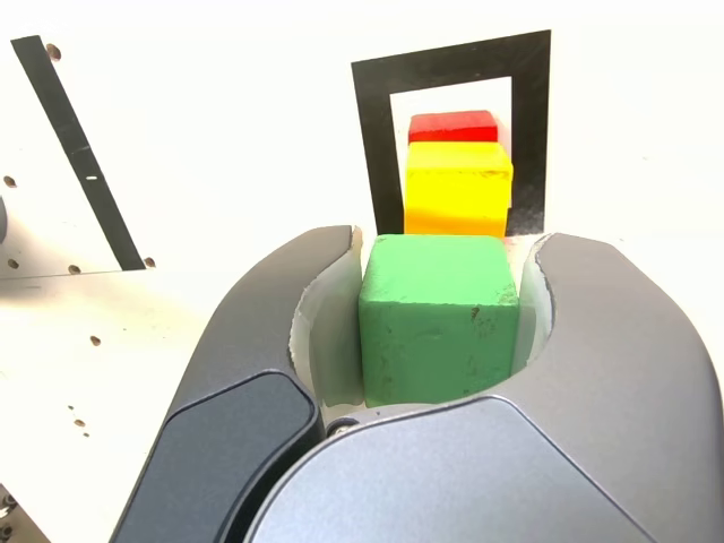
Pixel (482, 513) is 9 inches above the work surface.
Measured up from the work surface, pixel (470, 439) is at 8 inches.
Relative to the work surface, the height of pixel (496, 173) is 3 inches.
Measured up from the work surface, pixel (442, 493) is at 8 inches.
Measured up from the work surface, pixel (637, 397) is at 8 inches.
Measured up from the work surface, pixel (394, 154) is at 0 inches.
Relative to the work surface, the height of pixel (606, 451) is 8 inches.
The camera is 10 inches above the work surface.
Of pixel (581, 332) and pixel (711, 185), pixel (711, 185) is lower.
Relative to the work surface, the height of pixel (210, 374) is 8 inches.
